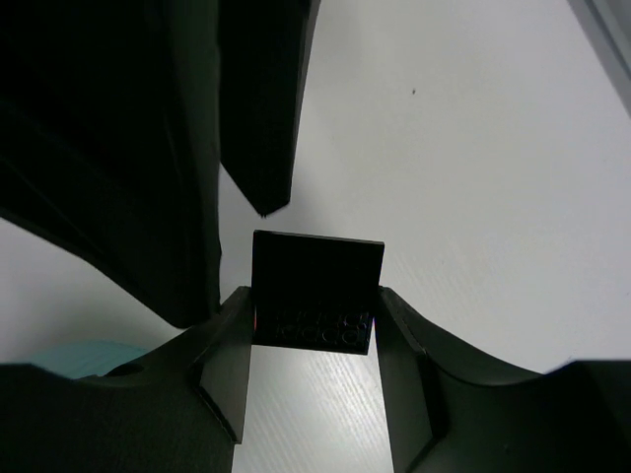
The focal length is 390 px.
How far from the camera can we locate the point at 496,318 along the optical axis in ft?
0.951

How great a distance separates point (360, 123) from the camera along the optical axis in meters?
0.286

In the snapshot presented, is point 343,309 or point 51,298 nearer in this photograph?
point 343,309

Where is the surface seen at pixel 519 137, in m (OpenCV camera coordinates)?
(0.152, -0.080, 0.298)

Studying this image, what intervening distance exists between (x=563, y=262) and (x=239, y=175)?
0.885 ft

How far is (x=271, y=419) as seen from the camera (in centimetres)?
27.0

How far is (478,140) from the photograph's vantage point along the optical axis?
0.295m

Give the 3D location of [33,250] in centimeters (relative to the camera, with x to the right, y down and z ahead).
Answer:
(-19.5, 0.6, 25.9)

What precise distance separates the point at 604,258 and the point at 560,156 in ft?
0.288

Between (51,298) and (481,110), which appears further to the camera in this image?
(481,110)

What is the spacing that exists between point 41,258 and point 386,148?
0.252 metres

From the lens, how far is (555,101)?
30.3 centimetres

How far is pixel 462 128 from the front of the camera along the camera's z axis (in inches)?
11.57

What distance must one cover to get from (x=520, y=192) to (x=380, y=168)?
111 mm

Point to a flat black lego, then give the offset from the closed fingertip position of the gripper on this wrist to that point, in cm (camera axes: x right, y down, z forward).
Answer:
(315, 282), offset (0.0, -0.6, -0.2)

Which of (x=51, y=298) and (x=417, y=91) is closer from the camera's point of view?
(x=51, y=298)

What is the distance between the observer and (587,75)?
0.306m

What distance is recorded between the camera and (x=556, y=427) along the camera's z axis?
0.136 ft
